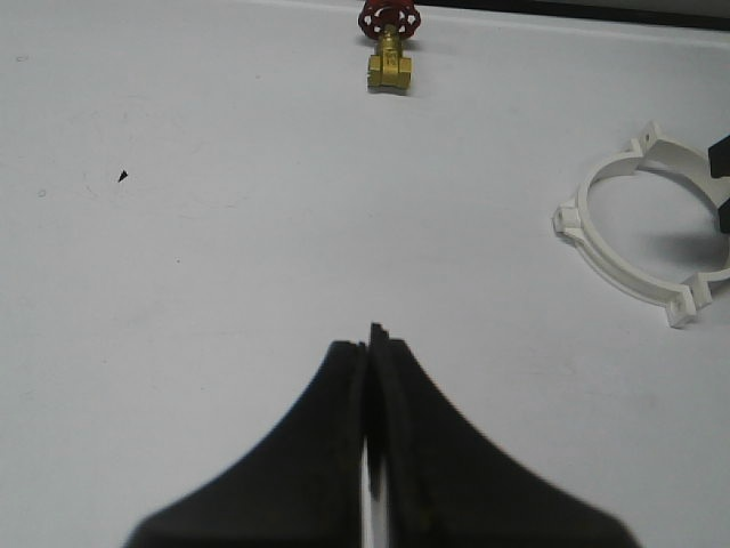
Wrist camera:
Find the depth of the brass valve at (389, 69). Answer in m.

0.448 m.

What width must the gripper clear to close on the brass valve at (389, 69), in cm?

About 2.8 cm.

